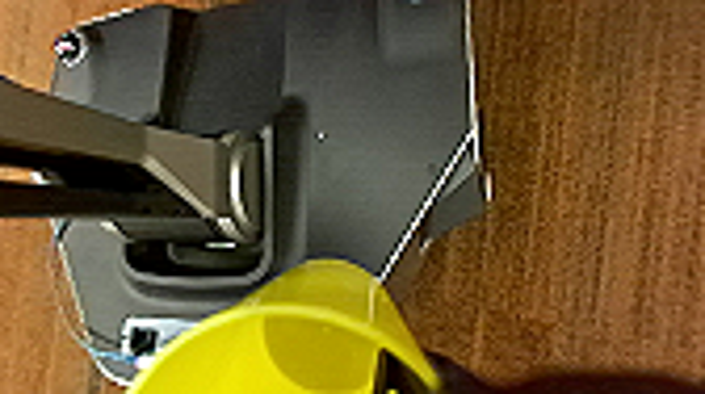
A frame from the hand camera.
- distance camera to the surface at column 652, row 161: 0.609 metres
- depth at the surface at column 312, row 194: 0.437 metres
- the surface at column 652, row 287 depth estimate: 0.600 metres
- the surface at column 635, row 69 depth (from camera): 0.621 metres
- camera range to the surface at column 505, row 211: 0.664 metres
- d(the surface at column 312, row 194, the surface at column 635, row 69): 0.583 metres
